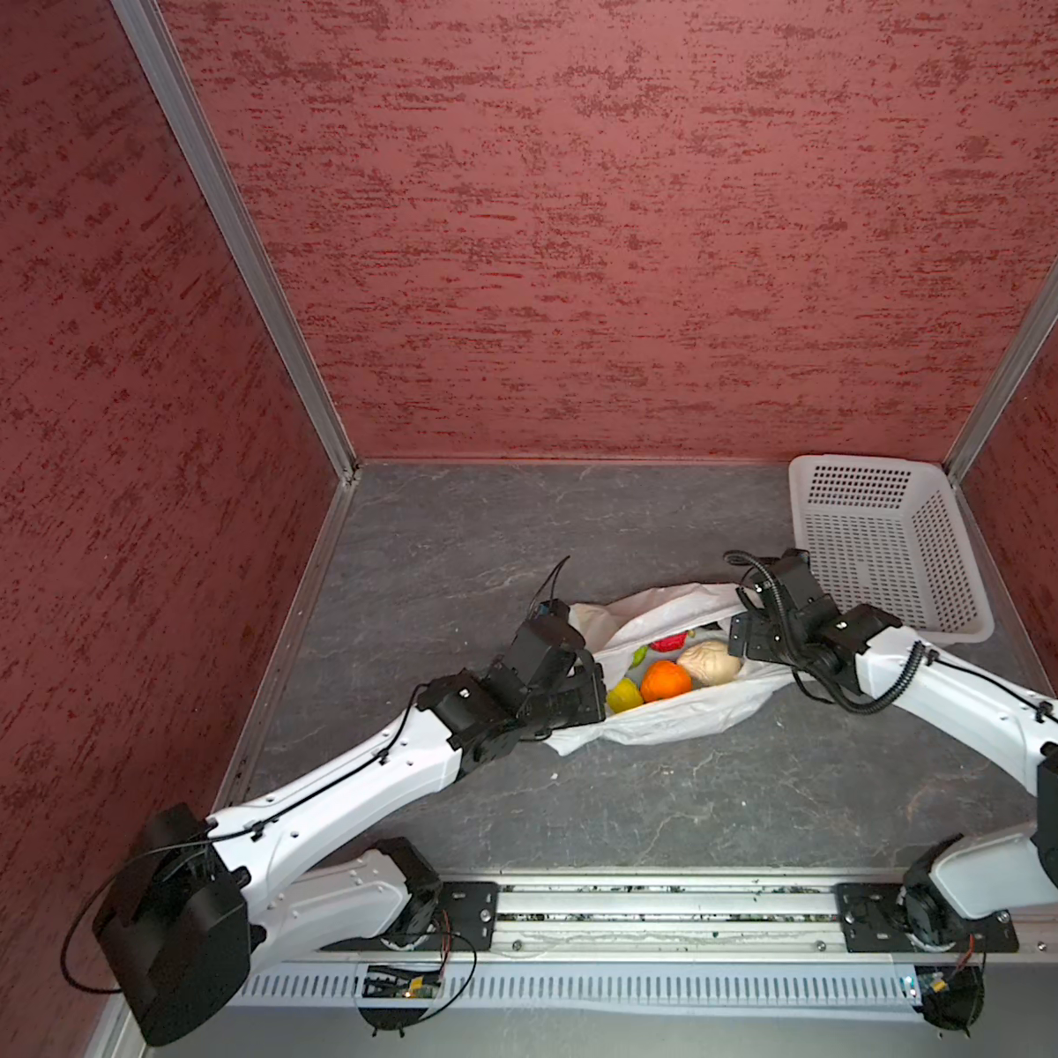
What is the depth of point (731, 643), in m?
0.827
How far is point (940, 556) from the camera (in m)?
1.037
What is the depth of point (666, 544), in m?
1.125
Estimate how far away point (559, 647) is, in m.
0.618
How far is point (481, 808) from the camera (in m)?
0.834
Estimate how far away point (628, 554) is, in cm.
110.7
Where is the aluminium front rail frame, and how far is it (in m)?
(765, 946), 0.746 m
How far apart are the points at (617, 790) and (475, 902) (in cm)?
21.4
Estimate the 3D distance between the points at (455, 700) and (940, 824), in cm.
65.8
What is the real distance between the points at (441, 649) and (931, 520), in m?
0.834
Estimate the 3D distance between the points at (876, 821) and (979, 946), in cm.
16.0
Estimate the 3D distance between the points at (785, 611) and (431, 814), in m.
0.531
